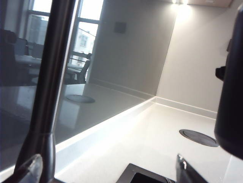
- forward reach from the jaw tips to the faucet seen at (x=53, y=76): 9.2 centimeters
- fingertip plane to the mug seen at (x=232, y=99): 4.2 centimeters
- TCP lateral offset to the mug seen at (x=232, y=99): 8.6 centimeters to the right
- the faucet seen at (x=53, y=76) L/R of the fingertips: left
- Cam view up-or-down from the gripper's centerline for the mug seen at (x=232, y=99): up
